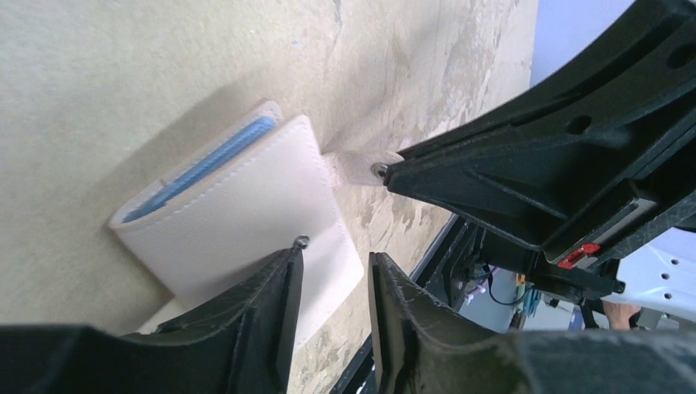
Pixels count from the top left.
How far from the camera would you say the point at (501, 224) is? Roughly 16.9 cm.
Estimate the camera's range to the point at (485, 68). Roughly 37.1 cm.
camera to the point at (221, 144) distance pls Roughly 13.5 cm.
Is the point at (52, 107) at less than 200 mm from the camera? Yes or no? Yes.
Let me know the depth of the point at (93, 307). Roughly 11.4 cm.
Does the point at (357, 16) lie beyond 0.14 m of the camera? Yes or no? Yes.
